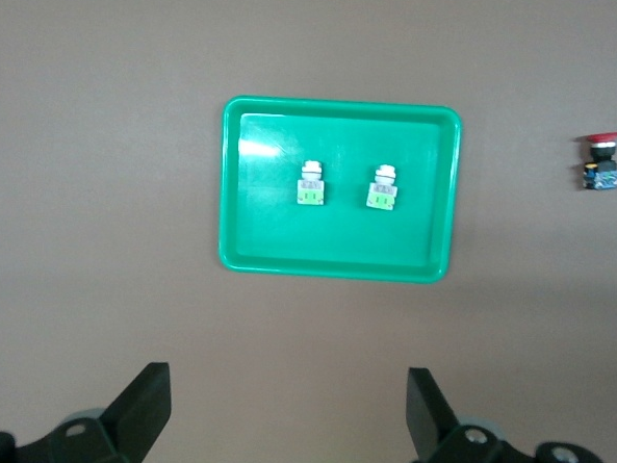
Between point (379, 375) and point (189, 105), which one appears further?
point (379, 375)

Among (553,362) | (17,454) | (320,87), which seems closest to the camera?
(17,454)

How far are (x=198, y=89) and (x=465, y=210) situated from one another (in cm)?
43.4

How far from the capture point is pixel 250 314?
2.076 feet

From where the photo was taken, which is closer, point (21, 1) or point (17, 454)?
point (17, 454)

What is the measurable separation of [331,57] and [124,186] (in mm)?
363

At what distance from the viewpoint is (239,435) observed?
660mm

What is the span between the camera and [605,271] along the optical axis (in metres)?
0.604

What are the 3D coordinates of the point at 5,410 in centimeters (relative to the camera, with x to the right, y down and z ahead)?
(-50.4, 29.8, 67.0)

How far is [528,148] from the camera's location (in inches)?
23.05

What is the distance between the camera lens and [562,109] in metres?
0.577

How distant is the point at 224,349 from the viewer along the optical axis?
64.2 centimetres

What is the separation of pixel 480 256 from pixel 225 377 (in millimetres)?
444

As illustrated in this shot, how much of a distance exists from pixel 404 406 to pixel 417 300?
0.585 feet

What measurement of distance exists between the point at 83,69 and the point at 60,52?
0.130 ft

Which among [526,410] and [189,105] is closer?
[189,105]

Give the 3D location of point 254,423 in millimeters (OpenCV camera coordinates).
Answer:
(-89, 317, 656)

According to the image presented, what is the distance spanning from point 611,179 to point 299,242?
0.453m

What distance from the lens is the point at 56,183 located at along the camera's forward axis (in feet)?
2.028

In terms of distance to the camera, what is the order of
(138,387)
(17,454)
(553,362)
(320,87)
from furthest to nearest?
(553,362) > (320,87) > (138,387) > (17,454)

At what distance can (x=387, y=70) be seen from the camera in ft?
1.902

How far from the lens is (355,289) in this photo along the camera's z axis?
2.039 ft

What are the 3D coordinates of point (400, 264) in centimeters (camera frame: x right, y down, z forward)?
(14.0, 5.1, 61.2)
